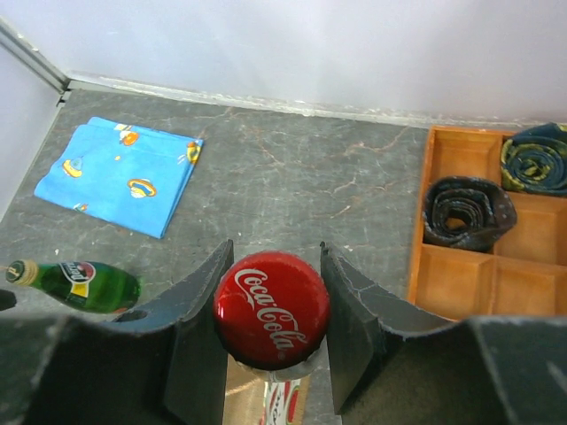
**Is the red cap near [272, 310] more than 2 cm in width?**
yep

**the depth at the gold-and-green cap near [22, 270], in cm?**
36.5 cm

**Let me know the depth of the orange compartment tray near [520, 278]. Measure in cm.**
42.6 cm

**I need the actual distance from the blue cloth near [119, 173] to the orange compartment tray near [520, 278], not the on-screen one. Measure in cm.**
63.1 cm

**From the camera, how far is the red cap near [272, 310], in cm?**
9.3 cm

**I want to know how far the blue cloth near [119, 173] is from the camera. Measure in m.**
0.607 m

